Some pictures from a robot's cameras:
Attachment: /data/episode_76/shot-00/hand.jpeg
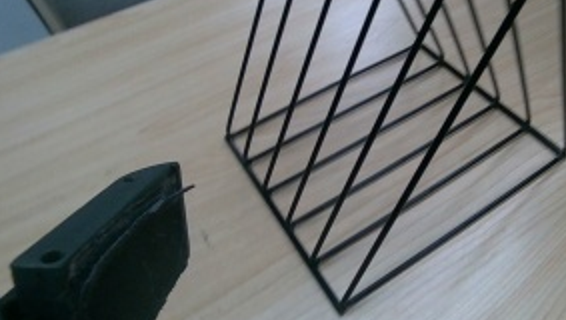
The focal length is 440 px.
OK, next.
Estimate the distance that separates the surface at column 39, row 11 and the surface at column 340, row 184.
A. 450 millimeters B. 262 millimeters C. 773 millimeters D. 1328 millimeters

D

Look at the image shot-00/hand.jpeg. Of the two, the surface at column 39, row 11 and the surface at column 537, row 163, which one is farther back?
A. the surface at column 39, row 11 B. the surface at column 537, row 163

A

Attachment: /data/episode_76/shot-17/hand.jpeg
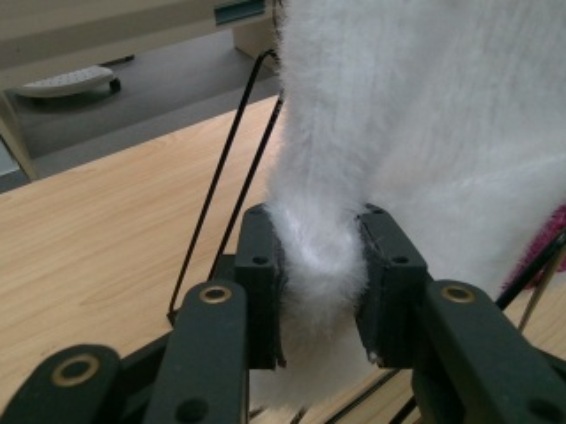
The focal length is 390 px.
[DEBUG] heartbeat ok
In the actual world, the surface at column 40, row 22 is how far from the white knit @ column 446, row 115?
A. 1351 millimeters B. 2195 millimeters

A

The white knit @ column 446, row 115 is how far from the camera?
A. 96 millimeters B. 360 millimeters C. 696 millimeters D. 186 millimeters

A

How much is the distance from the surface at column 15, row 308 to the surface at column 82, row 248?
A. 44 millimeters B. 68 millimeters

B

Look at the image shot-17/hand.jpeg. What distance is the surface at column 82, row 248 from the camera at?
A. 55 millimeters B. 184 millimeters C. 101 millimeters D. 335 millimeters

D

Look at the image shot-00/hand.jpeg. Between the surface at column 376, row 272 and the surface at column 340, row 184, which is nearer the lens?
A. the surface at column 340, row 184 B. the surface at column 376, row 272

B

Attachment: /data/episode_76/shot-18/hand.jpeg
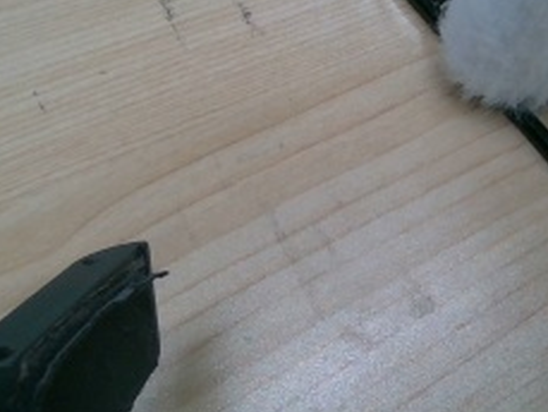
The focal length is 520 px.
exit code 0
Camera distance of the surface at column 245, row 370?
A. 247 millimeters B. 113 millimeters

B

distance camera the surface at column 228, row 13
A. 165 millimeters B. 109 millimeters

A

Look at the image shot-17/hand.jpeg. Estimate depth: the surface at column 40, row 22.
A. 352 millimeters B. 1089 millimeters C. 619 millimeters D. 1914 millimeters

B

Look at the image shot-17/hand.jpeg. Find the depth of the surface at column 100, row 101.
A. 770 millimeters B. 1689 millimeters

B

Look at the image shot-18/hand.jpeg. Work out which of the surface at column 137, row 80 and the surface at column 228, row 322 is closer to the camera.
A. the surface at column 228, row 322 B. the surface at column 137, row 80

A

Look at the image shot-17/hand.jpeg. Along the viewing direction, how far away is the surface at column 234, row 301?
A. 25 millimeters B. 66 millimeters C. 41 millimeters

B

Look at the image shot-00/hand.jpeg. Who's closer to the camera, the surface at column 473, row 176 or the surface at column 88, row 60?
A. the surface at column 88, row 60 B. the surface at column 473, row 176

B

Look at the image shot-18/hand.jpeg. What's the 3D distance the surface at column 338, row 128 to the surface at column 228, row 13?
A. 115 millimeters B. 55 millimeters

B

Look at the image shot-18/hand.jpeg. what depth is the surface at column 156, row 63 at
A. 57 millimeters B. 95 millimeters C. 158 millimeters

C

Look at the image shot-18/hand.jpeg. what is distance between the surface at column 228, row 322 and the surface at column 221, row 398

17 millimeters.

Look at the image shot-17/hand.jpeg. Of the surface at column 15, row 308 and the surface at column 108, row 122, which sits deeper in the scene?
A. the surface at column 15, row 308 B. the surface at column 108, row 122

B

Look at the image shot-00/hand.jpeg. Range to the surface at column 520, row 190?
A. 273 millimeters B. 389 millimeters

A

